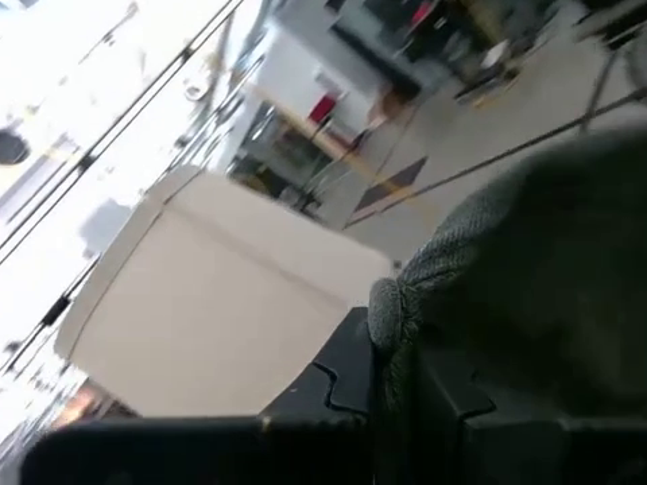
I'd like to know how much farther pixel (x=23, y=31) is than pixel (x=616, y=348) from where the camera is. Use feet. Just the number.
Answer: 10.1
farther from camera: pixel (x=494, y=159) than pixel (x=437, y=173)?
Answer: no
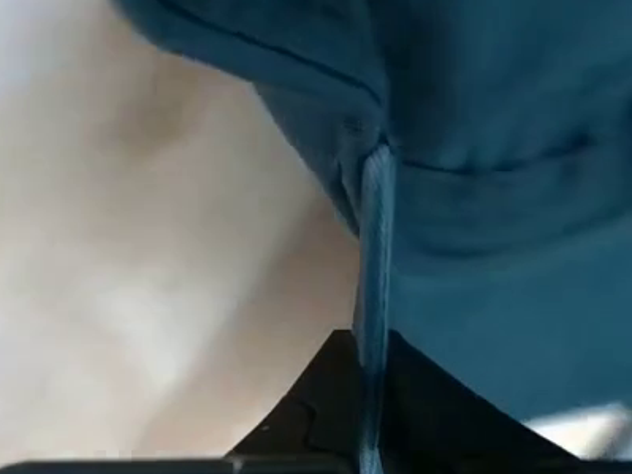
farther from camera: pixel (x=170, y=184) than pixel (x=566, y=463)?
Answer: yes
